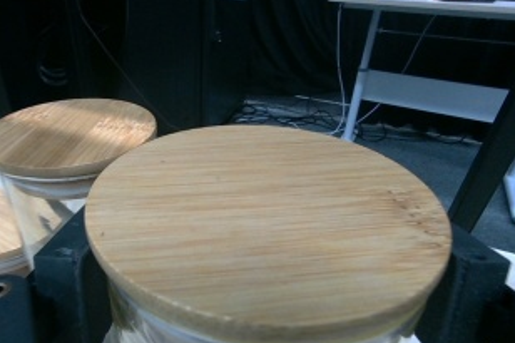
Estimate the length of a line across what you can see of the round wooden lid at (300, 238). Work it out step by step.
Real span ≈ 6.2 cm
Edges: (88, 227), (449, 246)
Apparent span = √((449 − 88)² + (246 − 227)²) = 361 px
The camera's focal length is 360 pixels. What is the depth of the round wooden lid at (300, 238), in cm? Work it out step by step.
Distance = focal length × real span / apparent span = 360 × 6.2 / 361 = 6.2 cm
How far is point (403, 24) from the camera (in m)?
1.636
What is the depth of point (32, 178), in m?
0.124
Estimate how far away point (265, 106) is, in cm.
226.7
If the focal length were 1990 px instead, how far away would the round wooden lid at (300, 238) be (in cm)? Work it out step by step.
Distance = focal length × real span / apparent span = 1990 × 6.2 / 361 = 34.2 cm
